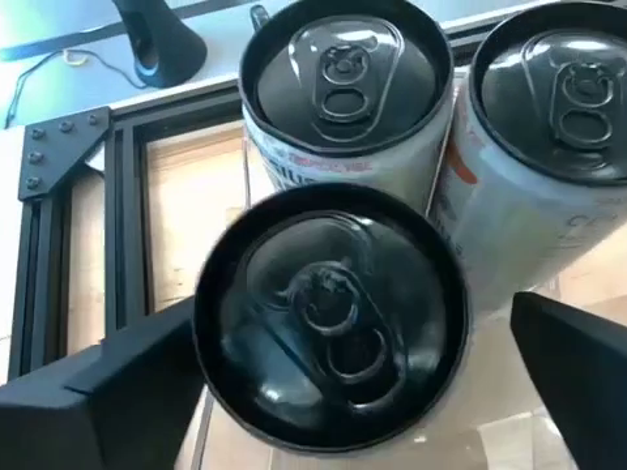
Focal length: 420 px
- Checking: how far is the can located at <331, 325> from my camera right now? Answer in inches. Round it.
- Looks like 3 in.
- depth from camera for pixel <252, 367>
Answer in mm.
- The camera is 84 mm from pixel <252, 367>.
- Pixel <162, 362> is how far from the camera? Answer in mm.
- 78 mm from the camera.
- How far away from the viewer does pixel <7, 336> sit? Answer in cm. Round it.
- I'd say 26 cm.
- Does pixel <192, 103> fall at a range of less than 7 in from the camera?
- no
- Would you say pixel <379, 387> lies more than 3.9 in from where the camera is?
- no
